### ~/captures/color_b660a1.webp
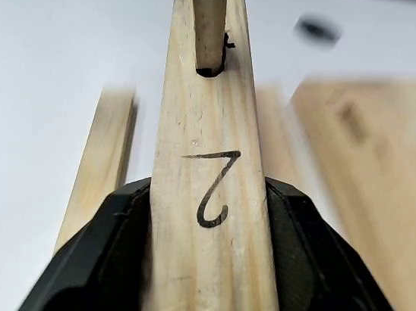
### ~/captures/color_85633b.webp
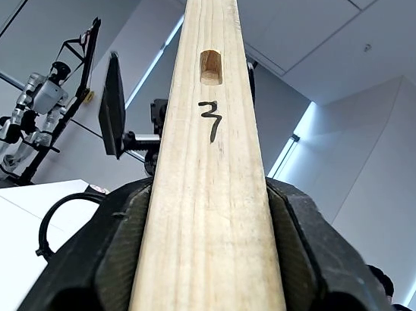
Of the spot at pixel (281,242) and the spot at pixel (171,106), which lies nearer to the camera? spot at pixel (281,242)
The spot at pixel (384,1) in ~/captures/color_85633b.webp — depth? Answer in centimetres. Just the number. 136.8
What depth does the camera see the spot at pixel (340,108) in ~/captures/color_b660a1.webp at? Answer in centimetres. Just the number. 21.8
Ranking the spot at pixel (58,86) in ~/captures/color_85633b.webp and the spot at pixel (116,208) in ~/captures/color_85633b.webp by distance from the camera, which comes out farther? spot at pixel (58,86) in ~/captures/color_85633b.webp
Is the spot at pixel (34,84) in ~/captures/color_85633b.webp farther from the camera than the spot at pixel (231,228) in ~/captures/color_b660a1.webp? Yes
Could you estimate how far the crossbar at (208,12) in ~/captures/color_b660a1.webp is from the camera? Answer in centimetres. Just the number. 8.1
